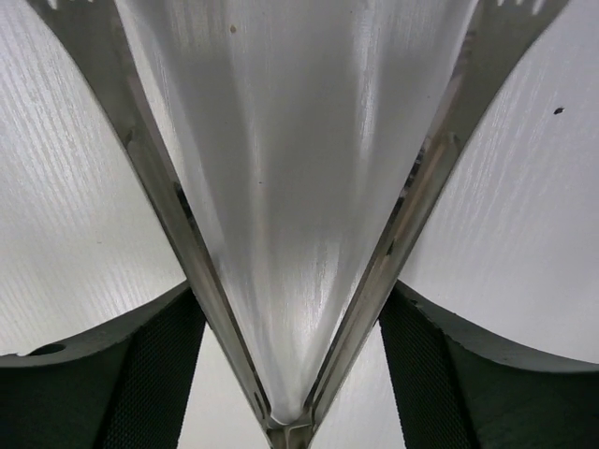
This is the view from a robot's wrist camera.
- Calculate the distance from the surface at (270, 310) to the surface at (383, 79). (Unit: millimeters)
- Roughly 101 mm.
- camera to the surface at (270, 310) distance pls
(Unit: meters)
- I'd say 0.158 m.
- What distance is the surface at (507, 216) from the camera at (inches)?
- Around 5.2 in.
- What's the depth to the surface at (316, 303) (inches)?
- The camera is 6.1 in from the surface at (316, 303).
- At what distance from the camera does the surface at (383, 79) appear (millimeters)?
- 104 mm from the camera.
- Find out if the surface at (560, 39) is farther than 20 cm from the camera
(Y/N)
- N
